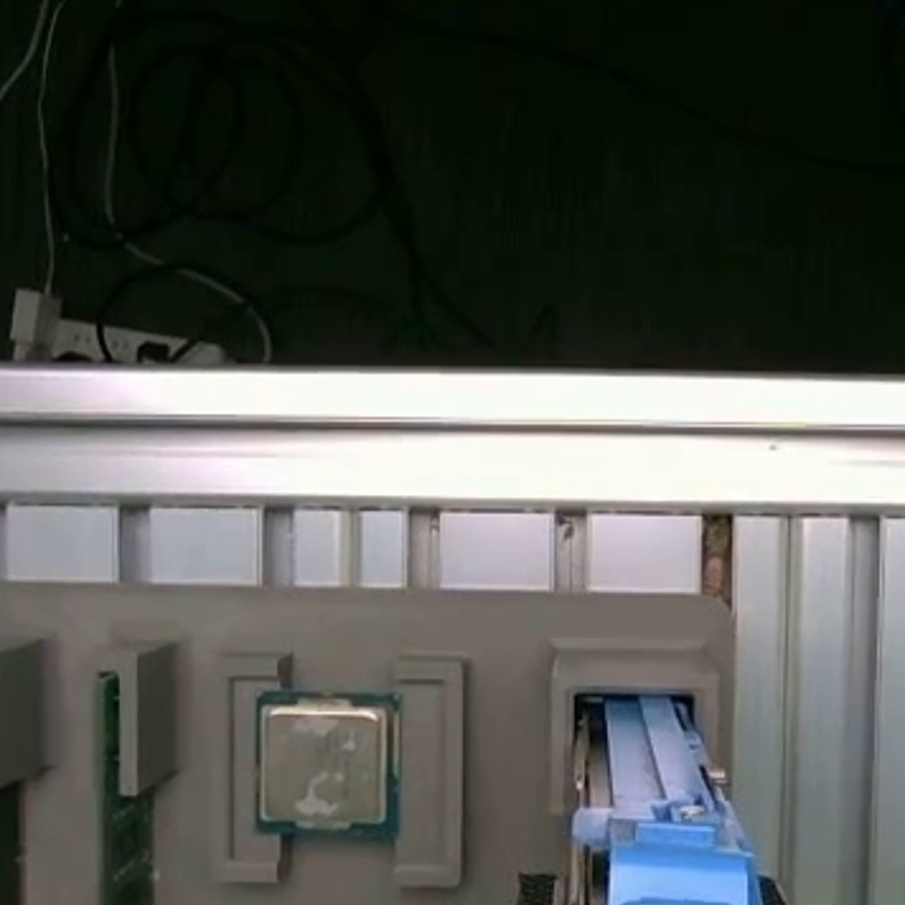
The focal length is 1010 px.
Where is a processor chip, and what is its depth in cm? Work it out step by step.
Pixel: (326, 763)
Edge pixels: (252, 762), (397, 762)
Apparent span = 397 - 252 = 145 px
Actual span ~ 3.7 cm
Distance from the camera = focal length * actual span / apparent span = 1010 * 3.7 / 145 = 25.8 cm
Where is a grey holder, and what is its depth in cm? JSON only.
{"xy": [504, 631], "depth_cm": 26.7}
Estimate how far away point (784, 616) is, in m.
0.28
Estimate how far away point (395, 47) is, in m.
1.10
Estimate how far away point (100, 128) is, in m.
1.11
